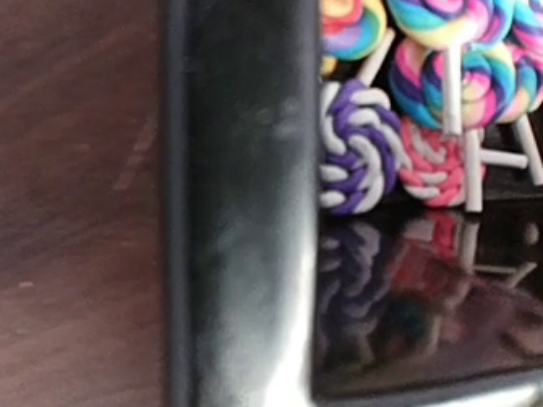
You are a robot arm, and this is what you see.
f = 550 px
What's the distance to the point at 85,36 from the camera position?
=> 5.1 in.
So how far away from us is the point at 461,99 in this picture?
=> 4.2 in.
Please estimate how far the point at 5,299 lies from the point at 461,99.
=> 4.9 in.
The point at 5,299 closer than 9.6 in to the lens? True or false?
=> True.
